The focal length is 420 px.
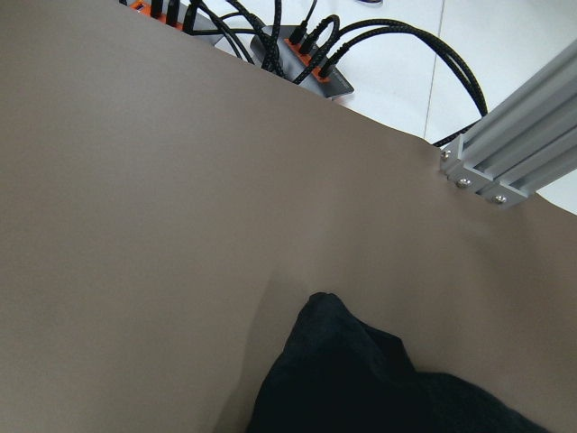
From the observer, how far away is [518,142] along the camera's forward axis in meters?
0.29

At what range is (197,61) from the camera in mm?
313

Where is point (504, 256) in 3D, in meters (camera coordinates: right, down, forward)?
(0.171, 0.030, 0.332)

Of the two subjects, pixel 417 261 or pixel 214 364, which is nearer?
pixel 214 364

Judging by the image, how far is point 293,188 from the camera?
11.67 inches

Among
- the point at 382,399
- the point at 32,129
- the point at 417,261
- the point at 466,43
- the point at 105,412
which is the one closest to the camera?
the point at 105,412

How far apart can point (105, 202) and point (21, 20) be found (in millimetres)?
145

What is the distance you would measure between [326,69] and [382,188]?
150 mm

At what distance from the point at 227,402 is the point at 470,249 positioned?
0.21 meters

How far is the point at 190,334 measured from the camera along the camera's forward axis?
0.24 metres

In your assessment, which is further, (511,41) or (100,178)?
(511,41)

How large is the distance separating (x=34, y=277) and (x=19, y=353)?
0.04 meters

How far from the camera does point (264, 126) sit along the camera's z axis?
309mm

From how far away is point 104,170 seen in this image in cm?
25.8

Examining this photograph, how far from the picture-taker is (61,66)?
27.6 centimetres

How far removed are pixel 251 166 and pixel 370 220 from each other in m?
0.09

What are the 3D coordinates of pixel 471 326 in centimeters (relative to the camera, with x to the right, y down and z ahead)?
(13.0, 7.6, 29.8)

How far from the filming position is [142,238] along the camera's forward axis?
0.820ft

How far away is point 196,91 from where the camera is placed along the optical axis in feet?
0.99

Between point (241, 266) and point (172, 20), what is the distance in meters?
0.24

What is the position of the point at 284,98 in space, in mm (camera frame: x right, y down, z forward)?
(-3, -93, 325)

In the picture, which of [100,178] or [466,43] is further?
[466,43]

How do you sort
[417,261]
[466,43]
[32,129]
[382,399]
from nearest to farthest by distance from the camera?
[382,399] → [32,129] → [417,261] → [466,43]
